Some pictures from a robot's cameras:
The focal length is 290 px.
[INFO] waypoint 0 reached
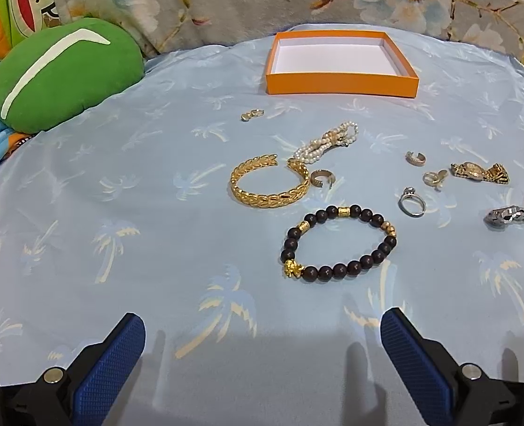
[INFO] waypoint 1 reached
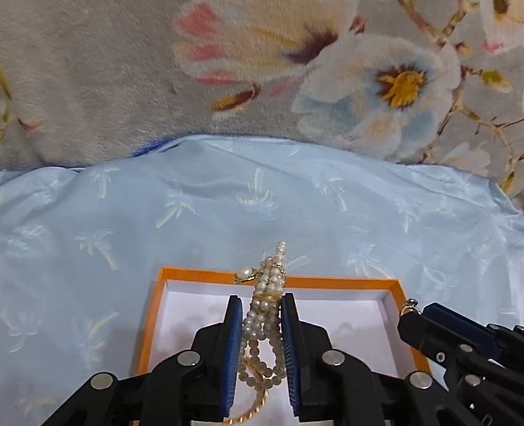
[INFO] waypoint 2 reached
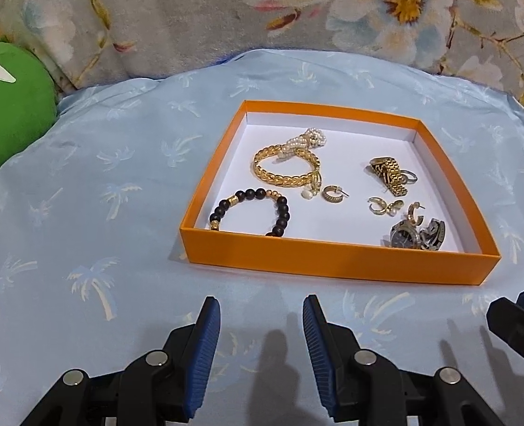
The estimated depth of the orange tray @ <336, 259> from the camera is 15.8cm.
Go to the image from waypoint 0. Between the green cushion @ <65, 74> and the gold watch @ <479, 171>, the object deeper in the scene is the green cushion.
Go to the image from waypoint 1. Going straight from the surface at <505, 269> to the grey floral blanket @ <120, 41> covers 53.2cm.
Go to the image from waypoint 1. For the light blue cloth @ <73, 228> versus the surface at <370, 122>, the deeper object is the surface at <370, 122>.
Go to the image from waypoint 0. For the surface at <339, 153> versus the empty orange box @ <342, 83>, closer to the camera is the surface at <339, 153>.
